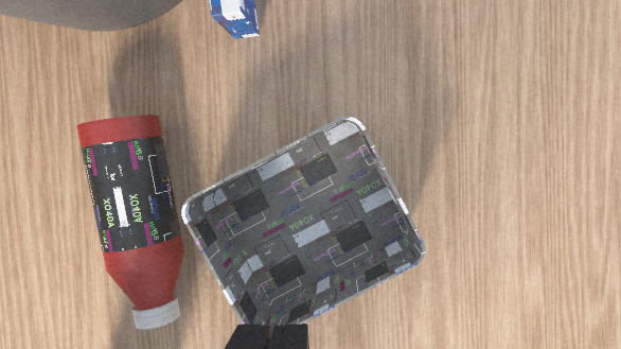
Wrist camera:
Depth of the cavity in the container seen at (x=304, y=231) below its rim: 6.6 cm
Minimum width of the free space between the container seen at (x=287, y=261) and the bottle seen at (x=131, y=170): 2.0 cm
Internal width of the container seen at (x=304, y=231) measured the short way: 9.8 cm
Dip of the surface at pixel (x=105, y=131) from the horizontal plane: 4°
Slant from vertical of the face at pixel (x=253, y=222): 90°
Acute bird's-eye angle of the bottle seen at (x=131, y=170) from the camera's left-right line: 81°
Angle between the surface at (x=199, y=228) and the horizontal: 90°
